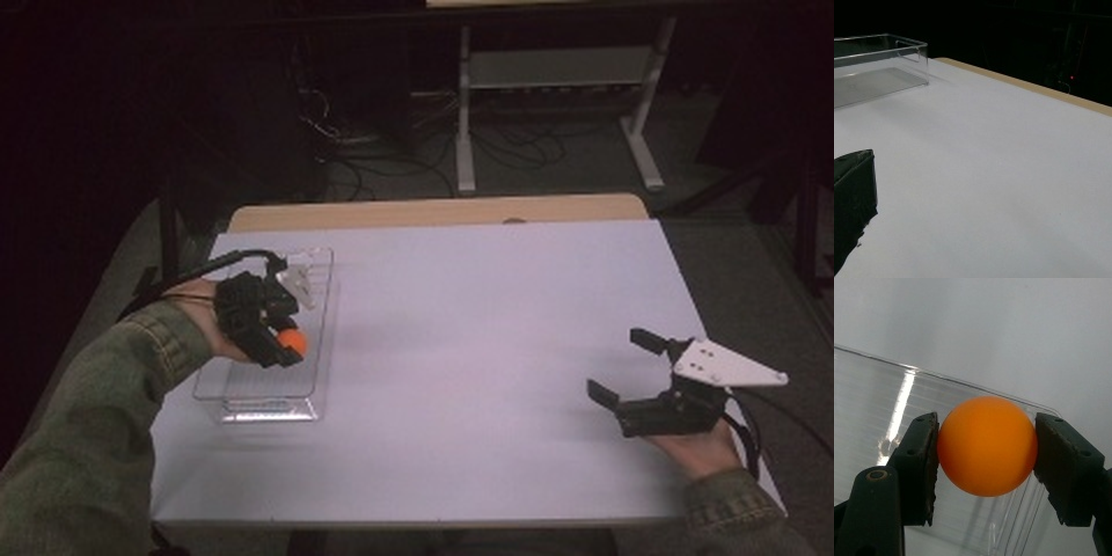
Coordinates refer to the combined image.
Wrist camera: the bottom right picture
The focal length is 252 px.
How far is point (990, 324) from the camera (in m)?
0.23
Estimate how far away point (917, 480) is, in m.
0.07
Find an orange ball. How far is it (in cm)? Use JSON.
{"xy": [987, 446], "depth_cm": 7.8}
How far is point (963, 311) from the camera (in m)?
0.23
